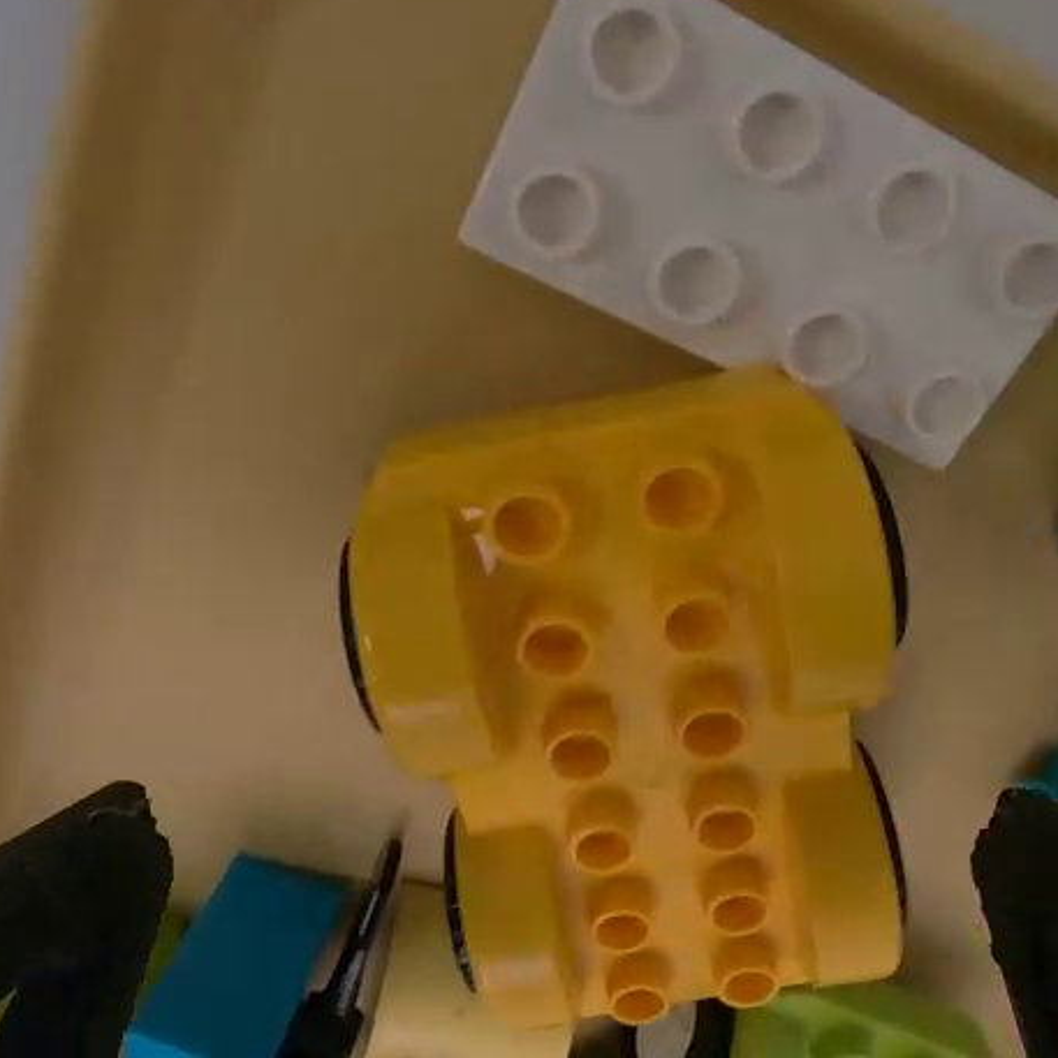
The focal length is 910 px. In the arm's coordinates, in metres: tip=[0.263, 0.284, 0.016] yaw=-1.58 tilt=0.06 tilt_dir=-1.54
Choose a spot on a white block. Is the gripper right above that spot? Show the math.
White block: at (691, 177)
Spot straight below the gripper: (560, 742)
Gap right in the image ≈ 0.015 m
Gap up in the image ≈ 0.062 m
Image right, in the arm's axes = (cos(yaw), sin(yaw)) = (cos(-1.58), sin(-1.58)) = (-0.009, -1.000)
Image up, in the arm's axes = (-sin(yaw), cos(yaw)) = (1.000, -0.009)
Move = gap right * image right + gap up * image up = 0.015 * (-0.009, -1.000) + 0.062 * (1.000, -0.009) = (0.062, -0.016) m
Target = tip + move = (0.263, 0.284) + (0.062, -0.016) = (0.325, 0.268) m
Distance to move = sqrt(0.062^2 + (-0.016)^2) = 0.064 m
Lined up (within 0.02 m)? 0.064 >= 0.02, so no
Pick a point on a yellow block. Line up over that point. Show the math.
Yellow block: at (623, 600)
Spot straight below the gripper: (560, 742)
Gap right in the image ≈ 0.008 m
Gap up in the image ≈ 0.018 m
Image right, in the arm's axes = (cos(yaw), sin(yaw)) = (cos(-1.58), sin(-1.58)) = (-0.009, -1.000)
Image up, in the arm's axes = (-sin(yaw), cos(yaw)) = (1.000, -0.009)
Move = gap right * image right + gap up * image up = 0.008 * (-0.009, -1.000) + 0.018 * (1.000, -0.009) = (0.018, -0.008) m
Target = tip + move = (0.263, 0.284) + (0.018, -0.008) = (0.281, 0.276) m
Distance to move = sqrt(0.018^2 + (-0.008)^2) = 0.01970 m
Lined up already (within 0.02 m)? 0.01970 < 0.02, so yes
